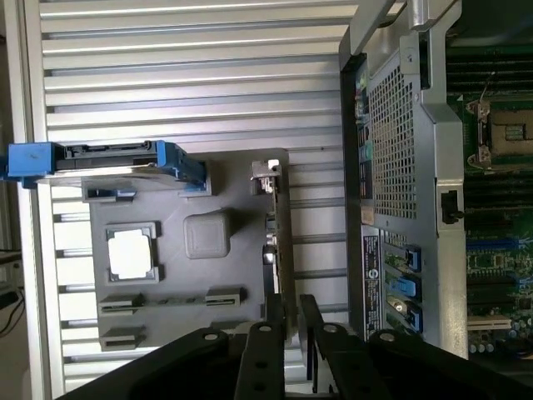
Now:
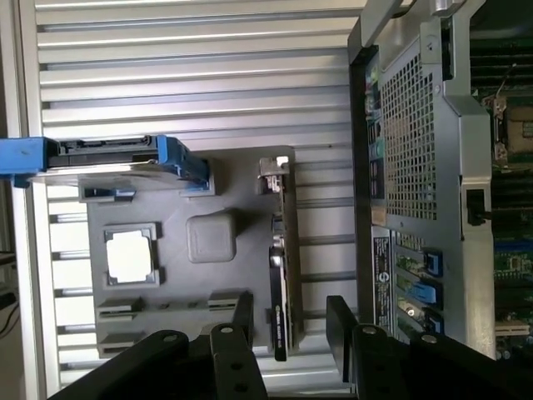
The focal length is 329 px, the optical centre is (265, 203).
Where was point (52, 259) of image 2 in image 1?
[56, 257]
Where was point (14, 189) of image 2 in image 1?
[21, 190]
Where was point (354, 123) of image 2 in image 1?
[344, 127]
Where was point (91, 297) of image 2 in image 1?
[93, 293]
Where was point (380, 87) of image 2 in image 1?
[368, 93]
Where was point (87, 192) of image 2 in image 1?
[89, 193]
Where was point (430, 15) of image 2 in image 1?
[408, 29]
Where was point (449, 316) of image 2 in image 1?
[426, 307]
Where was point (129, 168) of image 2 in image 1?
[130, 171]
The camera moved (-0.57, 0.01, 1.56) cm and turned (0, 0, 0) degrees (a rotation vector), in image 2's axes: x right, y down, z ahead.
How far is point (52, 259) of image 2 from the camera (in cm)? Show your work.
Match in image 1: (56, 257)
Lens distortion: small
Corrected for the turn = (56, 257) rotated by (0, 0, 0) degrees = (56, 257)
Shift in x = 56 - 52 = 4 px, too small to triangulate
Estimated depth ~ 34.9 cm
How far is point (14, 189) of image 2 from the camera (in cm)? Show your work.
Match in image 1: (21, 190)
Lens distortion: small
Corrected for the turn = (21, 190) rotated by (0, 0, 0) degrees = (21, 190)
Shift in x = 21 - 14 = 7 px, too small to triangulate
Estimated depth ~ 34.6 cm
